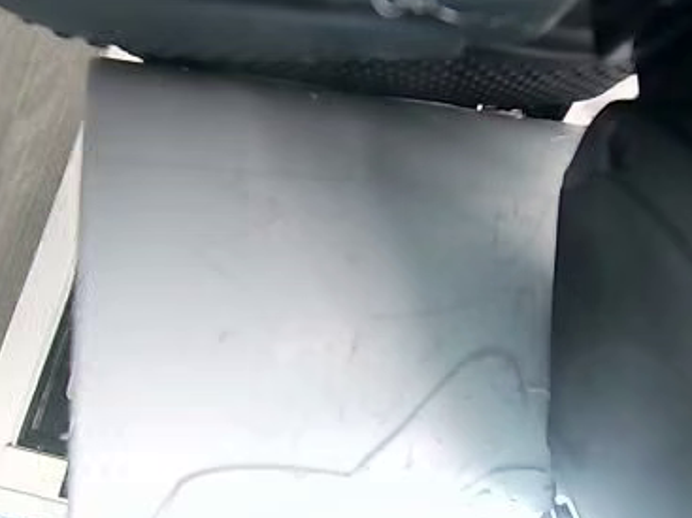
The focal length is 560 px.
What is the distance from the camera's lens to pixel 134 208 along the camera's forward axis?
7.4 cm

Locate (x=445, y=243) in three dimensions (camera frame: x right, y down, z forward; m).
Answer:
(0.014, -0.002, 0.076)

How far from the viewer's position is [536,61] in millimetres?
61

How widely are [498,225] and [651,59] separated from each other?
0.097 feet

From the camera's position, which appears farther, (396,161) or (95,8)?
(396,161)

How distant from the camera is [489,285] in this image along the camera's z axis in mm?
76

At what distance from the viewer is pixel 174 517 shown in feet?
0.24

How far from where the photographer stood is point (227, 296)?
0.242 ft

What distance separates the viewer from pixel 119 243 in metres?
0.07

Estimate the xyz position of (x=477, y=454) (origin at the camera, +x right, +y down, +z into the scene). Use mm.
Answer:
(18, 27, 75)

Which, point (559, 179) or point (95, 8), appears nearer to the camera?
point (95, 8)

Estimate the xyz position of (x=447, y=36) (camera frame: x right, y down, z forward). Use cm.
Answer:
(1.1, -2.3, 5.6)

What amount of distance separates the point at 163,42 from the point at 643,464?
0.07 m

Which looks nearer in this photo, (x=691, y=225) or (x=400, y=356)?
(x=691, y=225)

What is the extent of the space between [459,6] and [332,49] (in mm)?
17

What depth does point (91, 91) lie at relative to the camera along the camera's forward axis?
73mm

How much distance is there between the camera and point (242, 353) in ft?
0.24

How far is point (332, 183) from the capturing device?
0.249ft

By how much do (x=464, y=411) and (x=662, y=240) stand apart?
0.04 meters

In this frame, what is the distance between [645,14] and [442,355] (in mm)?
46
